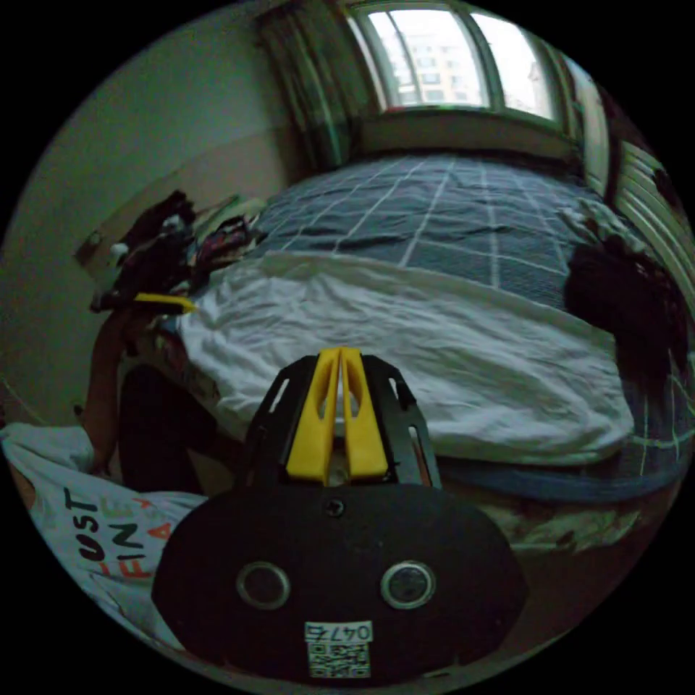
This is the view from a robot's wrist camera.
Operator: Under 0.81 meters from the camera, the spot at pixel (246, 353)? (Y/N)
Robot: Y
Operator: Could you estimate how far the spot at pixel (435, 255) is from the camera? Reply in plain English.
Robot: Relative to the camera, the spot at pixel (435, 255) sits at a depth of 0.480 meters.
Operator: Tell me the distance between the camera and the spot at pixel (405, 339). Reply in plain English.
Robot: The distance between the lens and the spot at pixel (405, 339) is 0.348 meters.
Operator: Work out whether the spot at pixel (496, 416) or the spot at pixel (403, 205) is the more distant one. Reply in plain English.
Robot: Comparing the spot at pixel (496, 416) with the spot at pixel (403, 205), the object at greater depth is the spot at pixel (403, 205).
